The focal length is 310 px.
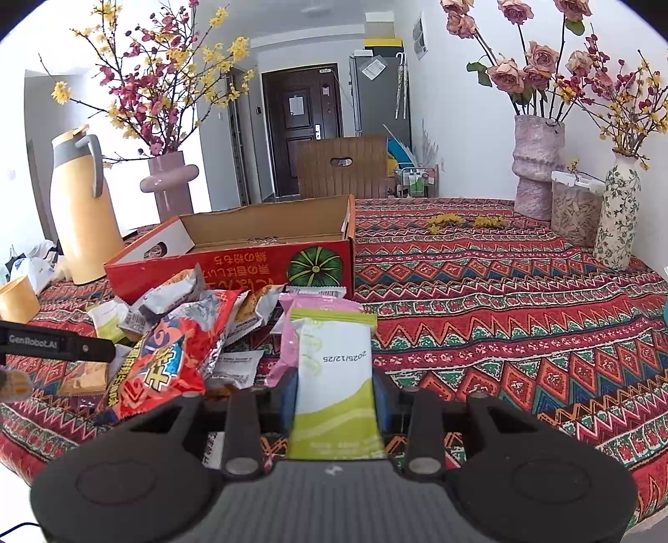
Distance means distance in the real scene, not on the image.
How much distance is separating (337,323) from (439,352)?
13.1 cm

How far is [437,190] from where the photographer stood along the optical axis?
1987 millimetres

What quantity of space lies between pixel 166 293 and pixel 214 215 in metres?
0.295

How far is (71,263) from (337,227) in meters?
0.532

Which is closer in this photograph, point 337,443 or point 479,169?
point 337,443

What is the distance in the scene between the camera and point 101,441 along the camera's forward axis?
0.169ft

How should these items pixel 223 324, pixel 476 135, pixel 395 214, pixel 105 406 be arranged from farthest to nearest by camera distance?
pixel 476 135
pixel 395 214
pixel 223 324
pixel 105 406

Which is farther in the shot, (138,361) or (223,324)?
(223,324)

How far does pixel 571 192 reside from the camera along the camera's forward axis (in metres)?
0.406

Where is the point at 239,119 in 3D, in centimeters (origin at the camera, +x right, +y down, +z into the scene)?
(-121.8, -233.7, 335.8)

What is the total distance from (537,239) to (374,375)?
50.0cm

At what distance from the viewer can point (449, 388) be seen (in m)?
0.210

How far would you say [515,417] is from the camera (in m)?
0.069

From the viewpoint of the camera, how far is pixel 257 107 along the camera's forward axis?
374.7 cm

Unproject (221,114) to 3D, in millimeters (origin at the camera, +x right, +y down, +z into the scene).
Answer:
(-1243, -2049, 2797)

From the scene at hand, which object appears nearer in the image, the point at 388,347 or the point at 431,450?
the point at 431,450

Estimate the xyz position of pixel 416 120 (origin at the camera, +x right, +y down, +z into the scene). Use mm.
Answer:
(732, -1622, 2377)

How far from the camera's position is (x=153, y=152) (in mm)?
515

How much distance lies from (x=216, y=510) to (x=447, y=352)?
0.232m

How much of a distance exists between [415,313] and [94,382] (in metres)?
0.296

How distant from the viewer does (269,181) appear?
4502mm

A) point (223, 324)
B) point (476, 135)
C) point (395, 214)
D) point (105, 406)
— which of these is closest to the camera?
point (105, 406)

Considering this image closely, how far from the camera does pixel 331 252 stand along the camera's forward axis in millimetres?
300
